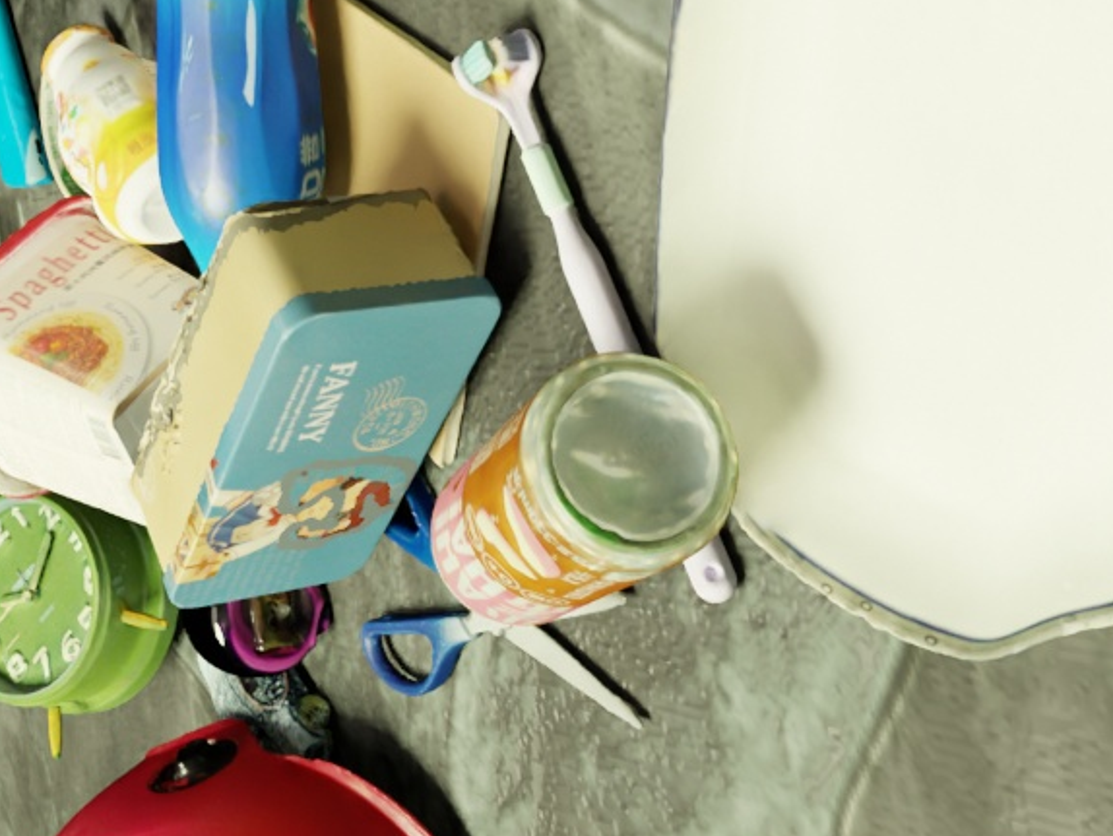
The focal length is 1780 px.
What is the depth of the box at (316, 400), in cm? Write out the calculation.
Opposite edges: (403, 191), (194, 609)
Real size ≈ 16.6 cm
Size in the image = sqrt((403 - 194)^2 + (609 - 191)^2) = 467 px
Distance = focal length * real size / size in the image = 1780 * 16.6 / 467 = 63.3 cm
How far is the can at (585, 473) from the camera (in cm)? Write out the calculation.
Opposite edges: (435, 564), (724, 420)
Real size ≈ 9.4 cm
Size in the image = sqrt((724 - 435)^2 + (564 - 420)^2) = 323 px
Distance = focal length * real size / size in the image = 1780 * 9.4 / 323 = 51.8 cm
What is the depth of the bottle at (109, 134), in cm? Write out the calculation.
Opposite edges: (95, 25), (128, 242)
Real size ≈ 9.3 cm
Size in the image = sqrt((128 - 95)^2 + (242 - 25)^2) = 219 px
Distance = focal length * real size / size in the image = 1780 * 9.3 / 219 = 75.6 cm
